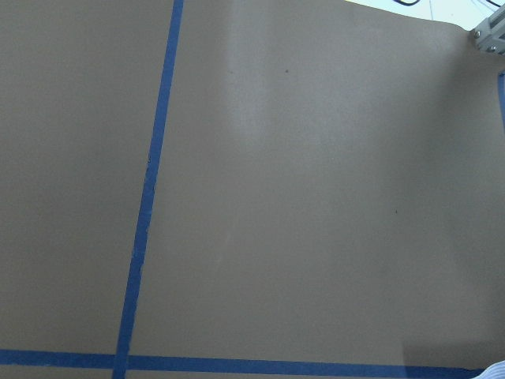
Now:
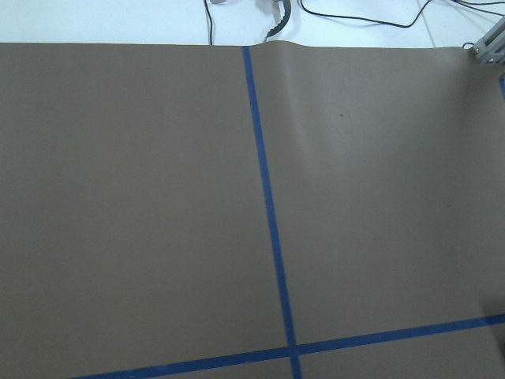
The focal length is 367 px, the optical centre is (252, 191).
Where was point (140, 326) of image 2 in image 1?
out of view
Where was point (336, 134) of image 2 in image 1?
[271, 92]
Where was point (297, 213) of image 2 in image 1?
[186, 178]
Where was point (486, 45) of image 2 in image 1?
[491, 27]
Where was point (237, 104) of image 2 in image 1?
[149, 24]
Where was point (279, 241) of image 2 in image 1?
[150, 209]
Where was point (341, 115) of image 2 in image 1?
[284, 70]
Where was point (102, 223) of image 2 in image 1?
out of view
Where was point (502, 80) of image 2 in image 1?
[501, 76]
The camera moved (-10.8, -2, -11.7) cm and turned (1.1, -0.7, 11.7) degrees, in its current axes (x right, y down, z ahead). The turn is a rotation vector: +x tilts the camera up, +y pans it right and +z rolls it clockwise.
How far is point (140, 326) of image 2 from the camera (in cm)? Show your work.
Match in image 1: out of view, so can't triangulate
Estimated depth ≈ 37.4 cm
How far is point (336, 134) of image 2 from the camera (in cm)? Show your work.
Match in image 1: (271, 92)
Lens distortion: small
Without the rotation = (271, 92) rotated by (-1.1, 0.7, -11.7) degrees = (256, 97)
Disparity in x = 256 − 336 = -80 px
Pixels from centre = 256 − 252 = 4 px
Depth = (focal length × move right − pixels from centre × move ahead) / disparity = (367 × (-10.8) − 4 × (-11.7)) / (-80) = (-3963.6 − (-46.8)) / (-80) = -3916.8 / (-80) = 49.0 cm
